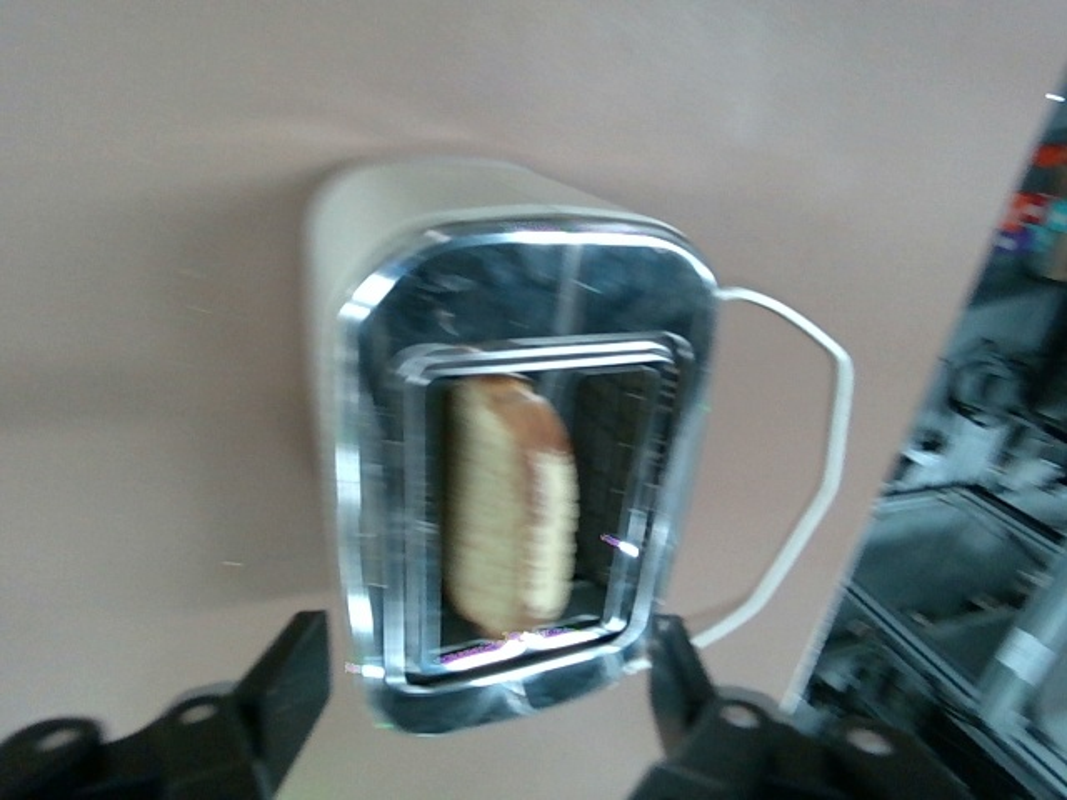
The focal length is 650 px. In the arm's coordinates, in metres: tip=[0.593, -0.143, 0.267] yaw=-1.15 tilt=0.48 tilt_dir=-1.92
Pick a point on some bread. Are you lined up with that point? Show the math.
Bread: at (512, 479)
Spot straight below the gripper: (419, 465)
Error right in the image: about 0.026 m
Error up in the image: about 0.005 m (measured in the arm's xy plane; from this camera angle, the point appears below the landing spot)
Image right, in the arm's axes = (cos(yaw), sin(yaw)) = (cos(-1.15), sin(-1.15)) = (0.408, -0.913)
Image up, in the arm's axes = (-sin(yaw), cos(yaw)) = (0.913, 0.408)
Move = error right * image right + error up * image up = 0.026 * (0.408, -0.913) + 0.005 * (0.913, 0.408) = (0.015, -0.022) m
New position = tip + move = (0.593, -0.143) + (0.015, -0.022) = (0.608, -0.165) m
Length of the move = sqrt(0.015^2 + (-0.022)^2) = 0.027 m
Lined up (within 0.02 m)? 0.027 >= 0.02, so no
